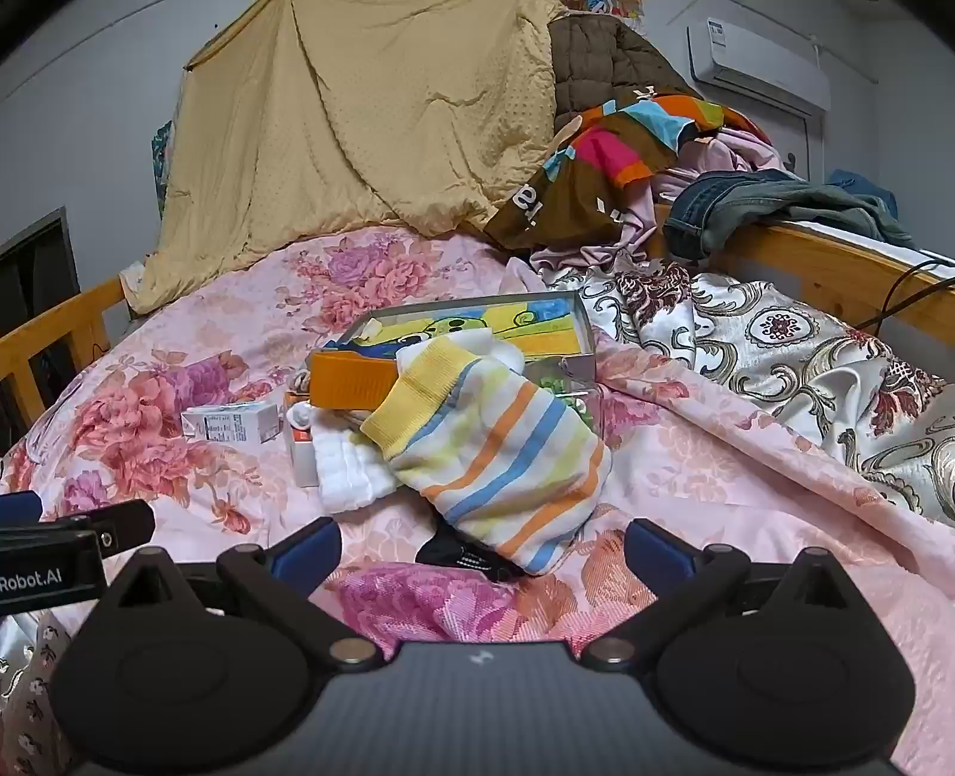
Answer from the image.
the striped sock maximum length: 17.1 centimeters
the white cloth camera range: 32.3 centimeters
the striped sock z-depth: 30.0 centimeters
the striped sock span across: 10.8 centimeters
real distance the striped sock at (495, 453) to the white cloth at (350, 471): 11.3 centimeters
